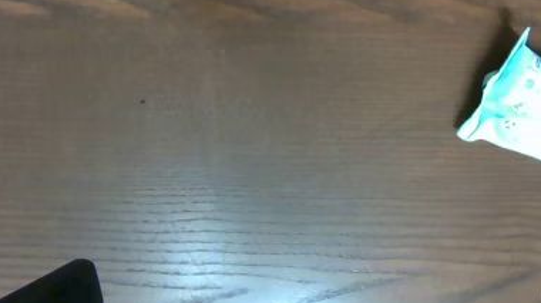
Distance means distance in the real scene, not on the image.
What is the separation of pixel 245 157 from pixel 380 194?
0.098 meters

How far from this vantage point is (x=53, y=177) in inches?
12.22

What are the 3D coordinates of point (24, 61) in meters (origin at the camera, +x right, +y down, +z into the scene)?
(-0.152, -0.056, 0.302)

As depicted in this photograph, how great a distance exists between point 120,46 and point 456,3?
0.230 meters

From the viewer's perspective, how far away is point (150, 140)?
1.020ft

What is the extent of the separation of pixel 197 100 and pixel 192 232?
0.088 m

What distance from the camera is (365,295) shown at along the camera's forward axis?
33.1 centimetres

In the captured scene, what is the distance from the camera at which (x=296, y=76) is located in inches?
12.24

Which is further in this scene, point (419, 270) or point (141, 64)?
point (419, 270)

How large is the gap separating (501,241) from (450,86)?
4.84 inches

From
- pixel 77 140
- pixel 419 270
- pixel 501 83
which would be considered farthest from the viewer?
pixel 419 270

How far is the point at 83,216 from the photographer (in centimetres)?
31.4

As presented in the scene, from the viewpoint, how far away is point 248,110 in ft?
1.023

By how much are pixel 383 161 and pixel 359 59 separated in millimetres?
74

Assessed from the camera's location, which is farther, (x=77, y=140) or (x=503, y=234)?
(x=503, y=234)

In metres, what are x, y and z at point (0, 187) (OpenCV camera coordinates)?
(-0.168, 0.022, 0.309)

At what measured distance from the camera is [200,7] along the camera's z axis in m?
0.303

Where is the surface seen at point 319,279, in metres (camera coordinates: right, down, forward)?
(0.035, 0.089, 0.327)

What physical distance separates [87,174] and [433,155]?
234mm

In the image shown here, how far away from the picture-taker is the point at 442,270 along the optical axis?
0.332m

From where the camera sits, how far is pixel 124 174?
31.3cm

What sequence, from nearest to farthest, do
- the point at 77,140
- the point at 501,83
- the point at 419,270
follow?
the point at 501,83 < the point at 77,140 < the point at 419,270
